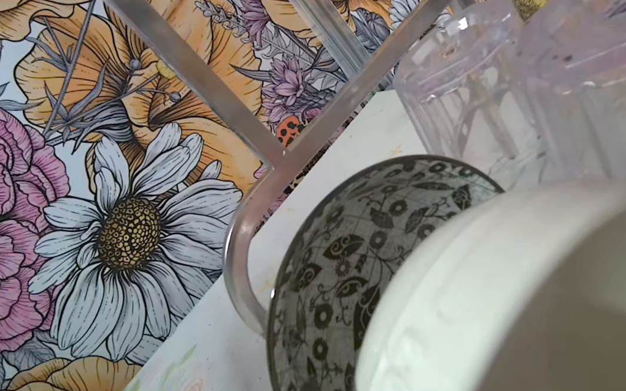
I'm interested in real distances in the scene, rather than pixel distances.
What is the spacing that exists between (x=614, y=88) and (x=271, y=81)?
629 mm

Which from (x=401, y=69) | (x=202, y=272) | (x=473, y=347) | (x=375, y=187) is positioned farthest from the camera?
(x=202, y=272)

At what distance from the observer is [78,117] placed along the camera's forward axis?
23.85 inches

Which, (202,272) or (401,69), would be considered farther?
(202,272)

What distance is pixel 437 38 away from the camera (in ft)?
0.65

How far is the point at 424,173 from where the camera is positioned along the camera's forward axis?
0.509 ft

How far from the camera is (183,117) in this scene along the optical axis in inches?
25.67

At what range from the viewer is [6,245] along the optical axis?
60.1 centimetres

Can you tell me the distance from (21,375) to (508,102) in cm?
72.3

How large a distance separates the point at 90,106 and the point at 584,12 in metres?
0.63

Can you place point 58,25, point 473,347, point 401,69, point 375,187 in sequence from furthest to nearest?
1. point 58,25
2. point 401,69
3. point 375,187
4. point 473,347

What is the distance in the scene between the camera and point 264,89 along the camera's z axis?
68.9cm

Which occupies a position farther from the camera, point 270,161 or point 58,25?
point 58,25

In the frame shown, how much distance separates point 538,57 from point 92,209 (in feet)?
2.10

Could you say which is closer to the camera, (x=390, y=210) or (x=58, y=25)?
(x=390, y=210)

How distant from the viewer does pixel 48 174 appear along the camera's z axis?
1.981 ft

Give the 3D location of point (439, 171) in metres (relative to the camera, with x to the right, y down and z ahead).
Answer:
(0.051, -0.009, 0.152)

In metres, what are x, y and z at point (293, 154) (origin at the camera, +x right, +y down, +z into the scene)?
(-0.009, -0.021, 0.218)

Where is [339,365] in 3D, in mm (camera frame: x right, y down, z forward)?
(14, 72, 184)

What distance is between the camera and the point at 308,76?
712mm

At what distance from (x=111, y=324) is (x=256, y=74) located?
1.393ft

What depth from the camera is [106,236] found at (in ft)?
2.09

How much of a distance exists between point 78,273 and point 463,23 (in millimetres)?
630
